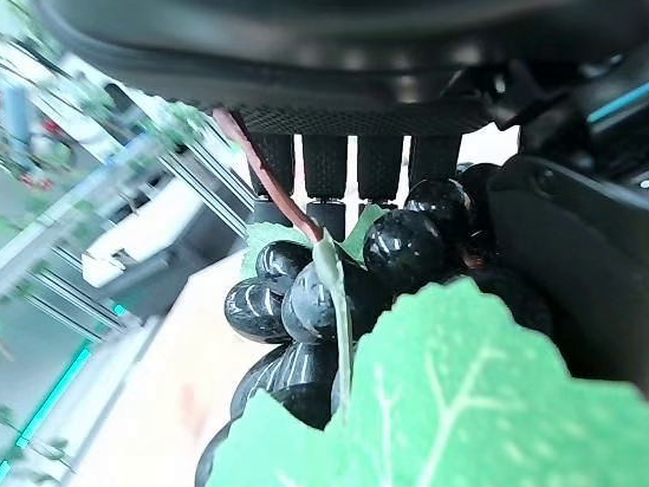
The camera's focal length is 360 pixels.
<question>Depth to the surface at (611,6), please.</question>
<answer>4.1 cm</answer>
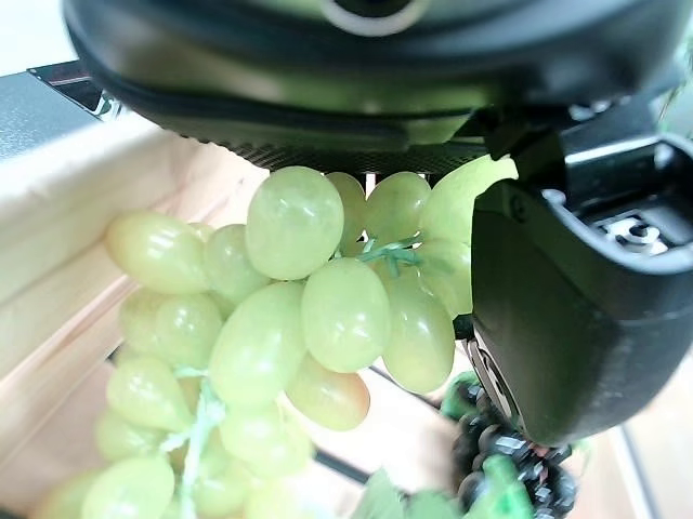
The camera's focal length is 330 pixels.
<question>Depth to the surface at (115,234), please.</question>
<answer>9.1 cm</answer>
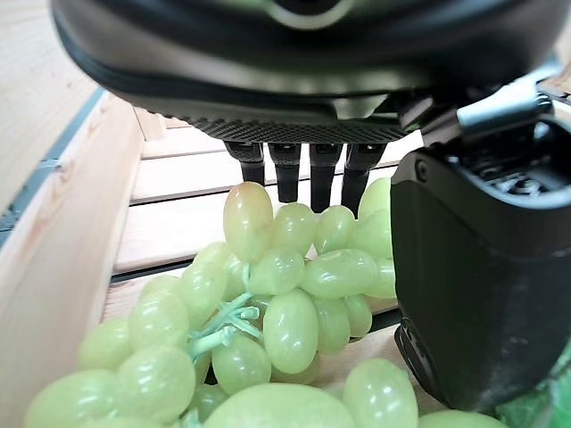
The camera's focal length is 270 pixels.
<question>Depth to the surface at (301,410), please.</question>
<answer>6.2 cm</answer>
